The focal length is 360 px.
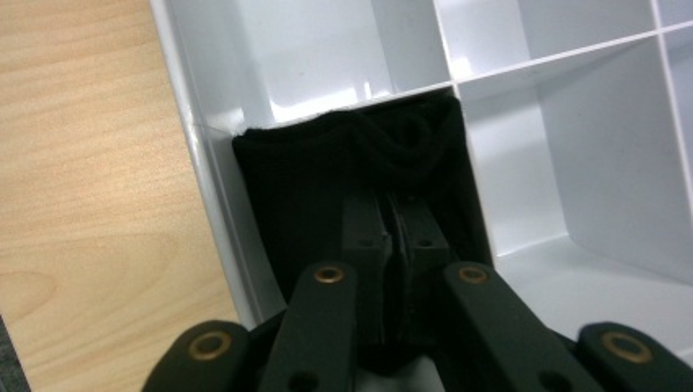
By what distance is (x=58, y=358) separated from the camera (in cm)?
13.9

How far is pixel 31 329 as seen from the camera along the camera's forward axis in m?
0.137

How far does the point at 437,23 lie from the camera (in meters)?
0.093

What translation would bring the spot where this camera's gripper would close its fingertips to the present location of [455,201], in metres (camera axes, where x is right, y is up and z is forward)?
(0.017, 0.006, -0.026)

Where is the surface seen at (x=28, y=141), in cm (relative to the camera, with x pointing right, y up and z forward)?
(-12.0, 2.1, 13.3)

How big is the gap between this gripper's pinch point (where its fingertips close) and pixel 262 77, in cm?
7.4

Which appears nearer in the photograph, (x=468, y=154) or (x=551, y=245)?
(x=468, y=154)

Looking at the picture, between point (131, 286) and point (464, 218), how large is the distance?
13.0 cm

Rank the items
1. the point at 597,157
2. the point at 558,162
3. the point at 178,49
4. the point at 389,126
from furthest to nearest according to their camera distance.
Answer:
the point at 558,162 → the point at 597,157 → the point at 389,126 → the point at 178,49

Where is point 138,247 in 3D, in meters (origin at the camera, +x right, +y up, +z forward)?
(-0.083, -0.020, 0.140)

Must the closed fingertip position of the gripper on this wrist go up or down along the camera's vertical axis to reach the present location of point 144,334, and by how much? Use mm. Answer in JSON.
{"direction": "down", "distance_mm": 48}

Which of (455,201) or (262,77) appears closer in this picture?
(455,201)

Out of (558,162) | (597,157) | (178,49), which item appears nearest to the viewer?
(178,49)

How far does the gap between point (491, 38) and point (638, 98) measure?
0.062 m

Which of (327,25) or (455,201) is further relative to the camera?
(327,25)

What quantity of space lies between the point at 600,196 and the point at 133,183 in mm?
180

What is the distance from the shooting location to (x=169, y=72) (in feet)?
0.213

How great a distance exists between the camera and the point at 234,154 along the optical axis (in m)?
0.086

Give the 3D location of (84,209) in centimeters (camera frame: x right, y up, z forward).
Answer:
(-10.2, -0.5, 13.7)

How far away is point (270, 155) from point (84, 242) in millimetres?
103

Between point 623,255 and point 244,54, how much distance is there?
16.0 centimetres

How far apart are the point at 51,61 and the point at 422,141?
142 mm

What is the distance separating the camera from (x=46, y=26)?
0.430ft

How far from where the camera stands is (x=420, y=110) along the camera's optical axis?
8.9 cm

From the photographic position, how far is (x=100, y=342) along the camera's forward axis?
0.141 meters

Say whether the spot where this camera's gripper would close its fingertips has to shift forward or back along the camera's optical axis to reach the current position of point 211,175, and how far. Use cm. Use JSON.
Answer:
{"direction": "back", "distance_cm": 4.5}

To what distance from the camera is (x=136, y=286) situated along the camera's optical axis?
141mm
